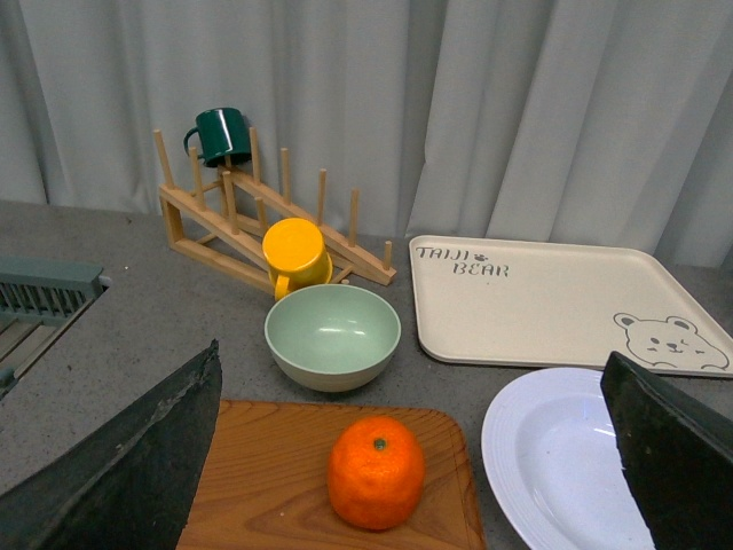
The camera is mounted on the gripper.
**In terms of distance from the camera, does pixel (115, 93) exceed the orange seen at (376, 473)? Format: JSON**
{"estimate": true}

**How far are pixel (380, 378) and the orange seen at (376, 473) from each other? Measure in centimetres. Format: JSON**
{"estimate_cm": 18}

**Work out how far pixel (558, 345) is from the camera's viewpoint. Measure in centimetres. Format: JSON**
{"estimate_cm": 55}

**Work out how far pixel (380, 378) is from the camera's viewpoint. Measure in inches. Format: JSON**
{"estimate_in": 19}

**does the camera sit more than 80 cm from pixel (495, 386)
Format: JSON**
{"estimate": false}

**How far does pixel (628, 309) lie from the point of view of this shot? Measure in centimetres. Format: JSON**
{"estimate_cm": 62}

